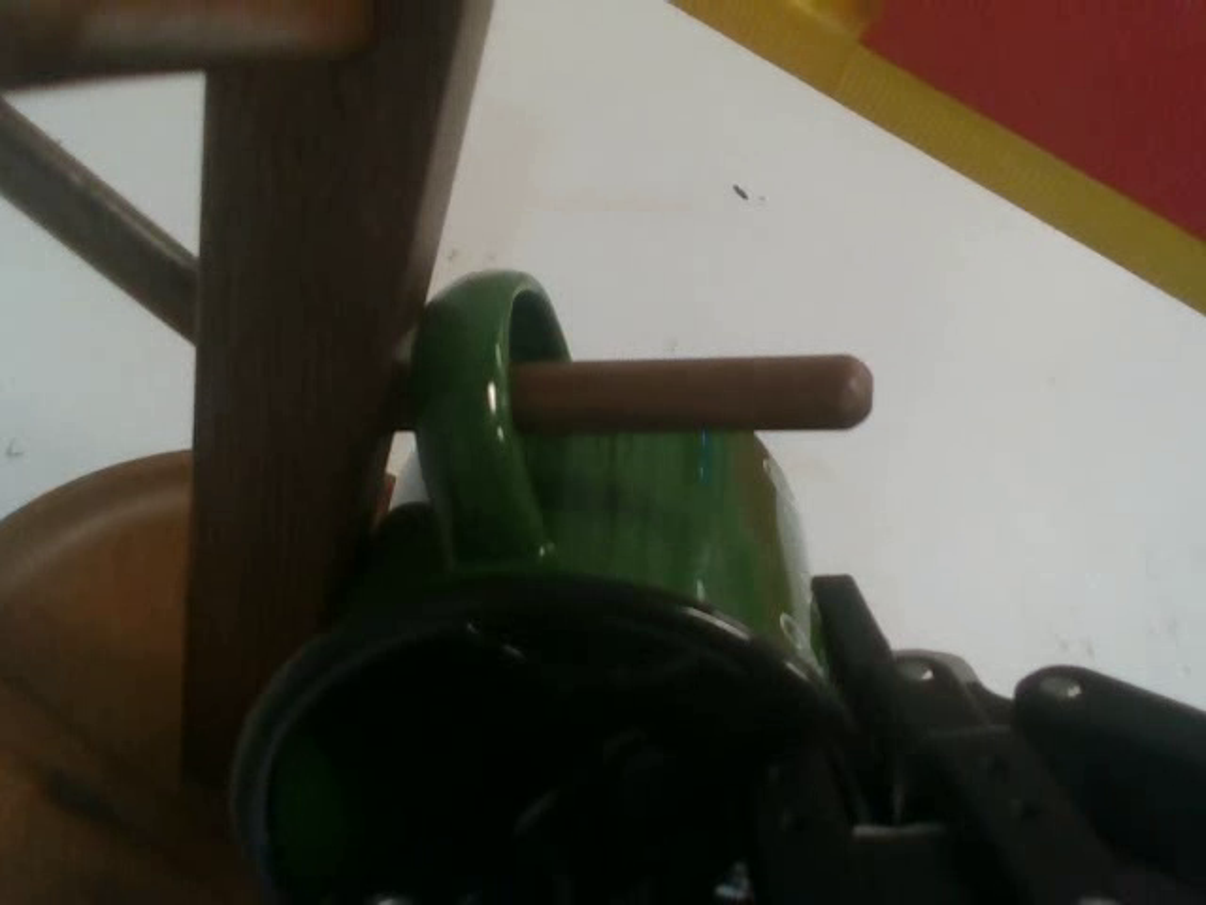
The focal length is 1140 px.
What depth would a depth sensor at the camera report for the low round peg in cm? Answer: 14.0 cm
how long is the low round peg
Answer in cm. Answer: 4.5 cm
